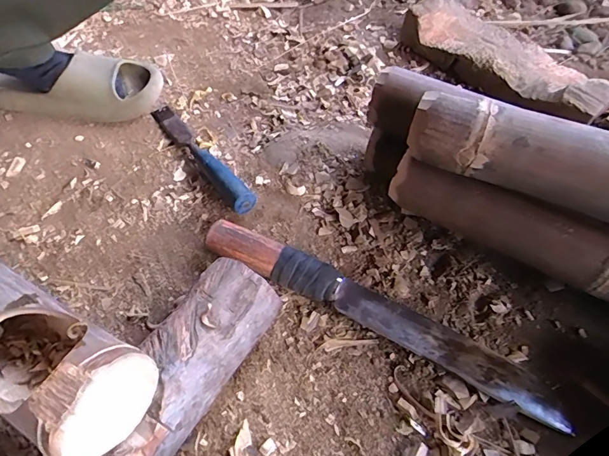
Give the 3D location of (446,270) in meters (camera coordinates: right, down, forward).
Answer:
(0.143, 0.043, 0.410)

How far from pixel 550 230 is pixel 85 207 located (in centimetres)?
45.8

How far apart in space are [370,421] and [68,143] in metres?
0.471

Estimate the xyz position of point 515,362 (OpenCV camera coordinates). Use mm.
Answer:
(180, 115, 348)

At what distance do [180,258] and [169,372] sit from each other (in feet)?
0.483

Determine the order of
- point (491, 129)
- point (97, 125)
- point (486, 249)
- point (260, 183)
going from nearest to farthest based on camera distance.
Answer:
point (491, 129) < point (486, 249) < point (260, 183) < point (97, 125)

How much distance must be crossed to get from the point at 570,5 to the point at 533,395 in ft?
2.240

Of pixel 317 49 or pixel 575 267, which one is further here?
pixel 317 49

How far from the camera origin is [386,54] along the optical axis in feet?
2.036

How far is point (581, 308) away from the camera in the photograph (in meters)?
0.381

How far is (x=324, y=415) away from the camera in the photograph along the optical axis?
0.331 m

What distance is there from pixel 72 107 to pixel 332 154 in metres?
0.332

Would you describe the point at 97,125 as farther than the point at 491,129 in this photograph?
Yes

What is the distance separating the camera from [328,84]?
581 millimetres

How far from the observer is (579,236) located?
12.52 inches

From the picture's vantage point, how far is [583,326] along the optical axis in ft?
1.221

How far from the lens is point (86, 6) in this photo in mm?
458

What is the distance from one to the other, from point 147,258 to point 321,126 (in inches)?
10.43

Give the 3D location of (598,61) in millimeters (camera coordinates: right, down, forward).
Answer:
(433, -246, 601)

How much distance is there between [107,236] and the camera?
43.1 cm

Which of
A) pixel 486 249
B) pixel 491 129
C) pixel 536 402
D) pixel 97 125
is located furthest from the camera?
pixel 97 125

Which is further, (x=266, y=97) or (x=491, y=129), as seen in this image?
(x=266, y=97)

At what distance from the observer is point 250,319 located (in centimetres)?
33.3
